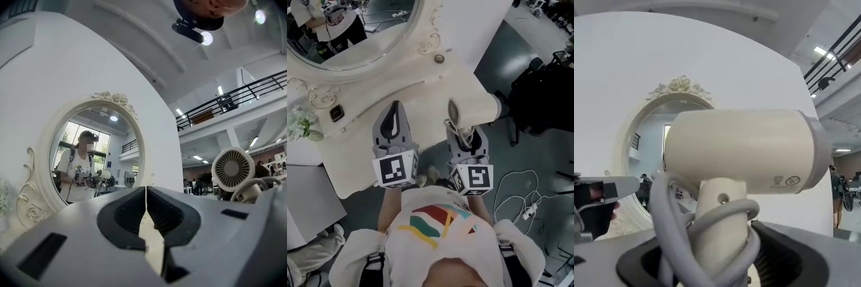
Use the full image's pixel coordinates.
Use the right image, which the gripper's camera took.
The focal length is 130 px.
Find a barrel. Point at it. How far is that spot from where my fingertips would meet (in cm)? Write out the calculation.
Where the fingertips would meet: pixel (712, 220), depth ≈ 10.7 cm
Barrel: pixel (740, 151), depth ≈ 9.2 cm
Forward = object depth - fingertip depth = 9.2 - 10.7 = -1.5 cm
Right of the fingertips ≈ 2.1 cm
Down from the fingertips ≈ -5.8 cm
Total distance = sqrt(forward^2 + right^2 + down^2) = sqrt((-1.5)^2 + 2.1^2 + (-5.8)^2) = 6.3 cm
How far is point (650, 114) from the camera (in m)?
0.565
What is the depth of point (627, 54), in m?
0.564
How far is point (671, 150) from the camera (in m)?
0.096
